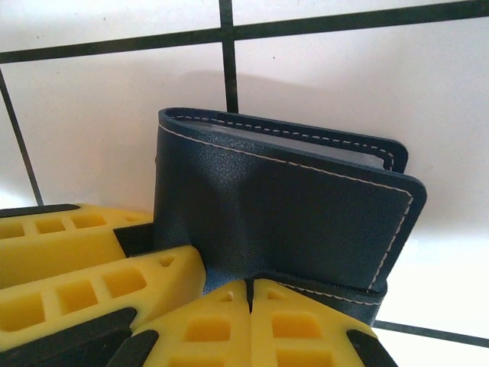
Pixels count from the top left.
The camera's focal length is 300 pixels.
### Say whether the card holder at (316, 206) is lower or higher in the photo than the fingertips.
Higher.

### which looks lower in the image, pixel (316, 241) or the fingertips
The fingertips.

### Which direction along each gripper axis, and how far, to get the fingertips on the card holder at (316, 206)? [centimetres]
Right: 1.8 cm, up: 3.0 cm, forward: 0.5 cm.

